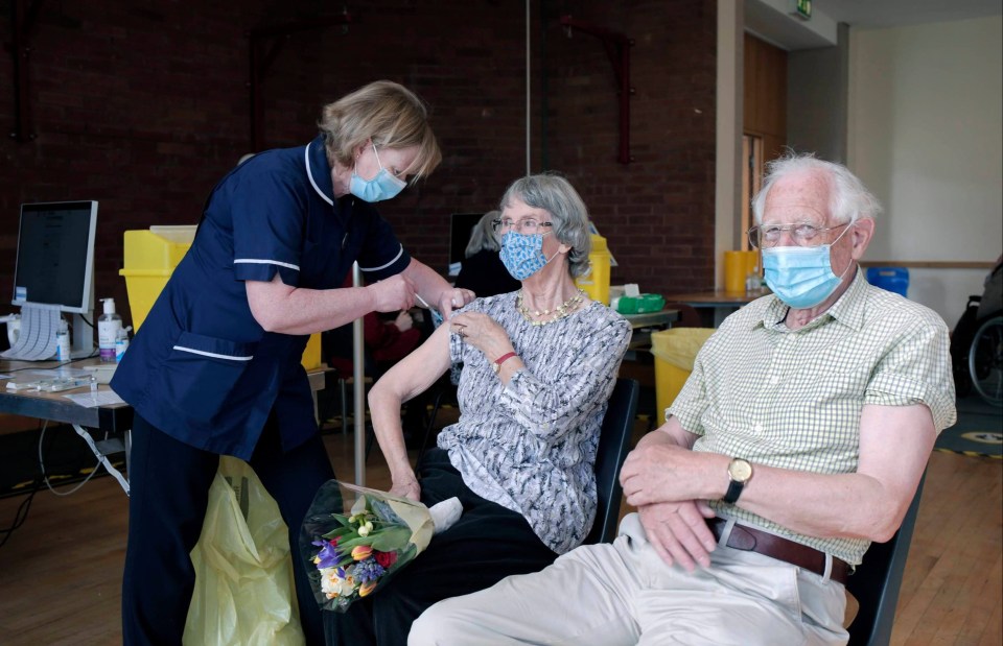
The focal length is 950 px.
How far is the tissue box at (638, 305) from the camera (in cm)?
469.5
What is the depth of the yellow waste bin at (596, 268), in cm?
418.4
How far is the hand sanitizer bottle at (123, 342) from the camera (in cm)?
286.7
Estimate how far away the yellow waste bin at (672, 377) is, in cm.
259.6
